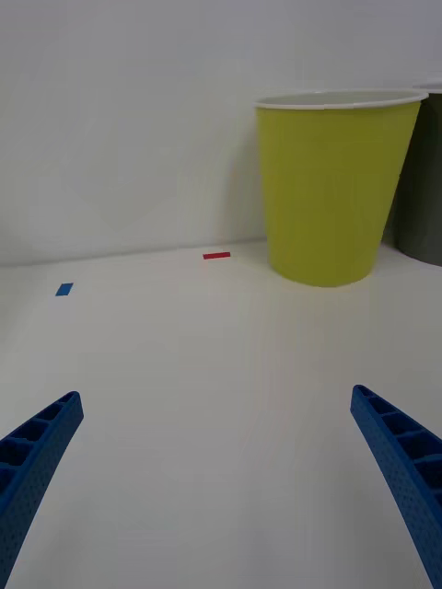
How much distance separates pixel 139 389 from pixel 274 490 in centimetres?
16.3

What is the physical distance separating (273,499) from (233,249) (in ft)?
1.446

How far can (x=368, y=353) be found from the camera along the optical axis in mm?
378

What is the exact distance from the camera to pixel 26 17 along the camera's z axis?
1.497ft

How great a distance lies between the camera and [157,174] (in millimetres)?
575

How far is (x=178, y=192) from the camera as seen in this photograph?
0.594 metres

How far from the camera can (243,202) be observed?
0.611 m

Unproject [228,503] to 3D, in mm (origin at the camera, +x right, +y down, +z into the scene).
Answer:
(6, 142, 245)

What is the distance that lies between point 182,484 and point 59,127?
0.511m

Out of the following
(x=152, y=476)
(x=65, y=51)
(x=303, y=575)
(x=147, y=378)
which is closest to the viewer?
(x=303, y=575)

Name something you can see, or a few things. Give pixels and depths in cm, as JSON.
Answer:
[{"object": "light green bin", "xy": [332, 185], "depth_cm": 42.0}]

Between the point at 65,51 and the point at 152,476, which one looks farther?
the point at 65,51

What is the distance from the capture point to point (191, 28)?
48.1 centimetres

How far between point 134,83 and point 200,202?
0.196 metres

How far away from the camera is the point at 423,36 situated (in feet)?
1.685

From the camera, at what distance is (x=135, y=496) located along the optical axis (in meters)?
0.255

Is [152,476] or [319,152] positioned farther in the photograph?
[319,152]

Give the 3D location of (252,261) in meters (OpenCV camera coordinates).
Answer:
(0.053, -0.056, 0.584)
